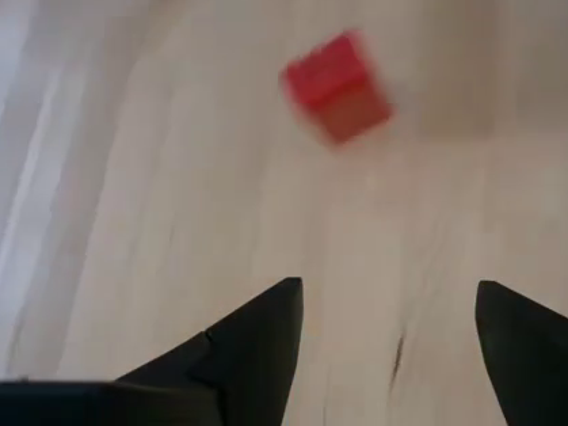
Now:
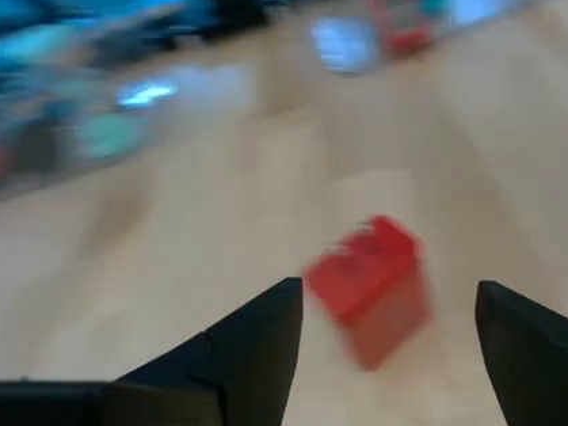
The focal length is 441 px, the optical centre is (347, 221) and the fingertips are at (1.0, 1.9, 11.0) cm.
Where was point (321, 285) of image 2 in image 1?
[295, 79]
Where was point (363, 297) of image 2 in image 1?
[328, 93]
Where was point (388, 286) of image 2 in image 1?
[348, 89]
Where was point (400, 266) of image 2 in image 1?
[357, 76]
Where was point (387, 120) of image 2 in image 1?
out of view
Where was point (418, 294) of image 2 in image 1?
[374, 100]
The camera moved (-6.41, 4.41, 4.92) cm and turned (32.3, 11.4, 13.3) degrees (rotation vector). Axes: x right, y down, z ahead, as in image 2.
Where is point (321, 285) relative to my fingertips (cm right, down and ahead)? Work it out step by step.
Match in image 1: (295, 79)
Lens distortion: small
With the camera's turn undone = (295, 79) rotated by (-32.3, -11.4, -13.3) degrees = (199, 360)
Disparity in x = 199 - 321 = -122 px
Pixels from centre = 199 - 347 = -148 px
Depth = (focal length * move right - pixels from centre * move ahead) / disparity = (441 * (-6.41) - (-148) * 4.92) / (-122) = (-2826.81 - (-728.16)) / (-122) = -2098.65 / (-122) = 17.2 cm
Right of the camera = (x - centre x) * depth / focal length = (321 - 347) * 17.2 / 441 = -1.0 cm
Down from the camera = (y - centre y) * depth / focal length = (285 - 221) * 17.2 / 441 = 2.5 cm
From the fingertips = (right, down, depth) - fingertips = (-1.0, 2.5, 17.2) - (1.0, 1.9, 11.0) = (-2.0, 0.6, 6.2) cm
Would the fingertips close on that exact spot? no
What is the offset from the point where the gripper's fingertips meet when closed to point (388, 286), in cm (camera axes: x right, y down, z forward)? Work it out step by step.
Match in image 1: (348, 89)
Lens distortion: small
With the camera's turn undone = (348, 89) rotated by (-32.3, -11.4, -13.3) degrees = (256, 357)
Disparity in x = 256 - 388 = -132 px
Pixels from centre = 256 - 347 = -91 px
Depth = (focal length * move right - pixels from centre * move ahead) / disparity = (441 * (-6.41) - (-91) * 4.92) / (-132) = (-2826.81 - (-447.72)) / (-132) = -2379.09 / (-132) = 18.0 cm
Right of the camera = (x - centre x) * depth / focal length = (388 - 347) * 18.0 / 441 = 1.7 cm
Down from the camera = (y - centre y) * depth / focal length = (286 - 221) * 18.0 / 441 = 2.7 cm
From the fingertips = (right, down, depth) - fingertips = (1.7, 2.7, 18.0) - (1.0, 1.9, 11.0) = (0.7, 0.8, 7.0) cm
Would the fingertips close on that exact spot? no
